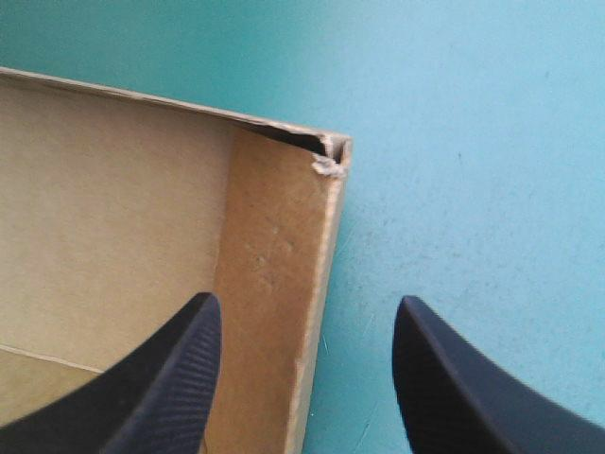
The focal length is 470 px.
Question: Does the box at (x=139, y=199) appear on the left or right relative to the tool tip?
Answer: Left

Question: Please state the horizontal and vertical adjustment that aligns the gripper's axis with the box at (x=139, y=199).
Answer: 11.0 cm to the left; 3.4 cm down

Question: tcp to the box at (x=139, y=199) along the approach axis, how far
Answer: 19.2 cm

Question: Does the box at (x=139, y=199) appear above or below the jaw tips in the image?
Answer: Above

